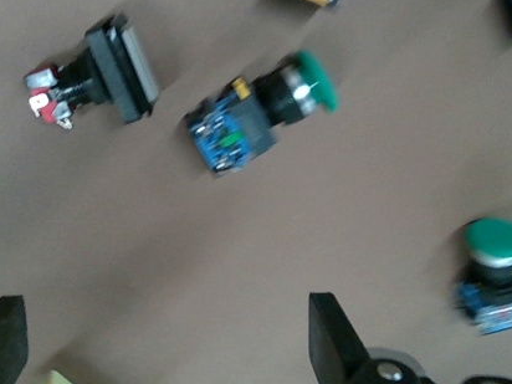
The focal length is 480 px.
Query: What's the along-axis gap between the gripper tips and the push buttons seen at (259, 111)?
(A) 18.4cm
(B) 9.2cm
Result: (B)
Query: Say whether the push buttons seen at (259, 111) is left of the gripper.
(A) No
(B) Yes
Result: (A)
